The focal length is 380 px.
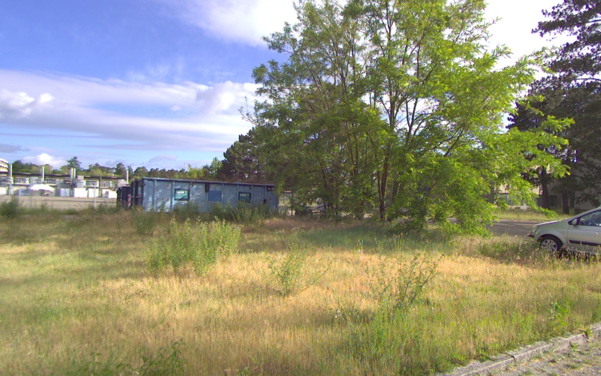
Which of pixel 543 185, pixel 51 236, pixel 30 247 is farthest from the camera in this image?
pixel 543 185

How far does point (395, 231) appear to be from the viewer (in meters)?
11.8

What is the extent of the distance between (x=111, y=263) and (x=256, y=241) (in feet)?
13.2

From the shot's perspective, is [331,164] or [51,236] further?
[331,164]

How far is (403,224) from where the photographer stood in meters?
11.6

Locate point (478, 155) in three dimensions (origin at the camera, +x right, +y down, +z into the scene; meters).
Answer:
(6.33, -1.09, 13.45)

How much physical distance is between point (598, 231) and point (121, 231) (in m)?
13.1

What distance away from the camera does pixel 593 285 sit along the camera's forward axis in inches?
260

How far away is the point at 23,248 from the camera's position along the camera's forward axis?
9.01m

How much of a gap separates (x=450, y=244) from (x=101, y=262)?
8.32m

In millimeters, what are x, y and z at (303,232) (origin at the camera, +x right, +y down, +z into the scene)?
(111, 1332, 11809)

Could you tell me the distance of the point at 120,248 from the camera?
8957 millimetres

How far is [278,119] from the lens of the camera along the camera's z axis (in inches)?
574

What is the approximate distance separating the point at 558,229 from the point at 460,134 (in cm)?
394

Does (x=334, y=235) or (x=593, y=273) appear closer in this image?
(x=593, y=273)

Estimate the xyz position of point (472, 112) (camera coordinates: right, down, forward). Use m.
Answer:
(5.38, -2.25, 11.89)

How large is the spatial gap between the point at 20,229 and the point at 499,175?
1433 centimetres

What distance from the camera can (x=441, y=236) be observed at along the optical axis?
1106 cm

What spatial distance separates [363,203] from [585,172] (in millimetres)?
44650

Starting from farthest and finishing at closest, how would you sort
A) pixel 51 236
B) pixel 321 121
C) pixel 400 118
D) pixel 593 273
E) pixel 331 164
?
pixel 331 164
pixel 400 118
pixel 321 121
pixel 51 236
pixel 593 273

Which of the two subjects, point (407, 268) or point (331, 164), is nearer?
point (407, 268)

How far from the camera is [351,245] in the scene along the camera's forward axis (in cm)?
1008

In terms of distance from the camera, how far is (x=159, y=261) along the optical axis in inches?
284
